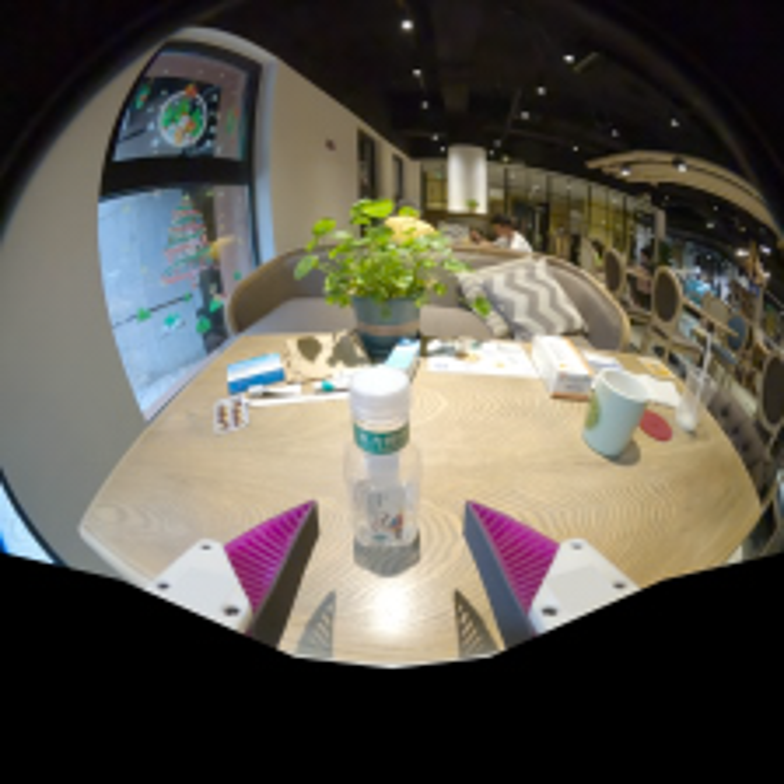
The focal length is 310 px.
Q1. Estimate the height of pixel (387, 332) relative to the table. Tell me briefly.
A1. Measured up from the table, pixel (387, 332) is at 5.1cm.

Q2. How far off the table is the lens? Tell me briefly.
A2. The camera is 25.8cm above the table.

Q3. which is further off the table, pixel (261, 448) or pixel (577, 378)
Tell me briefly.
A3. The one that's higher is pixel (577, 378).

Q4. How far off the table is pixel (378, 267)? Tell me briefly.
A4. Measured up from the table, pixel (378, 267) is at 17.1cm.

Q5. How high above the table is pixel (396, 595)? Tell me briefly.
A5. Measured up from the table, pixel (396, 595) is at 0.0cm.

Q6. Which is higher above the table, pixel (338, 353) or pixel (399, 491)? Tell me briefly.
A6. The one that's higher is pixel (399, 491).

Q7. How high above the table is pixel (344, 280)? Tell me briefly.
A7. Relative to the table, the height of pixel (344, 280) is 14.8cm.

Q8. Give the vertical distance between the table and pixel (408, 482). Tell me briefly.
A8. Pixel (408, 482) is 8.5cm above the table.

